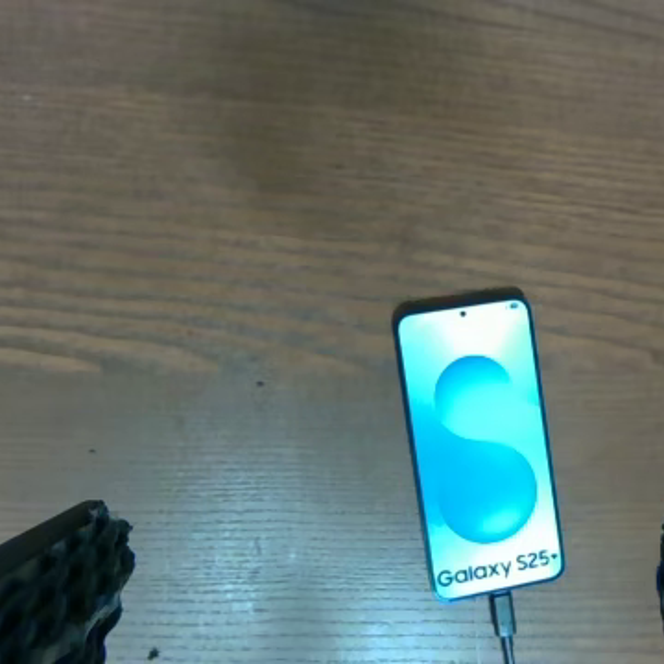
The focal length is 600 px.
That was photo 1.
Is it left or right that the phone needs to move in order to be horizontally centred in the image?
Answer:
left
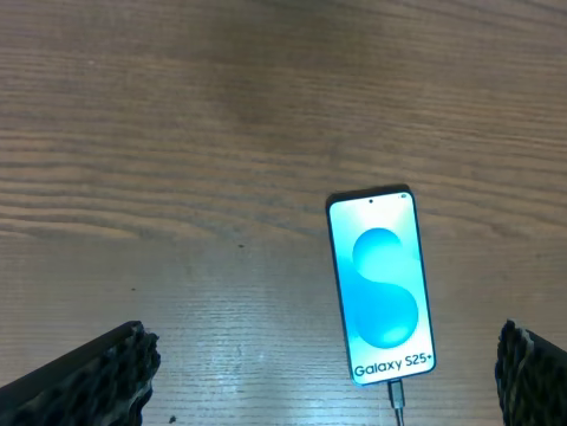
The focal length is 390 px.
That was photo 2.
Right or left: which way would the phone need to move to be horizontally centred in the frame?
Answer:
left
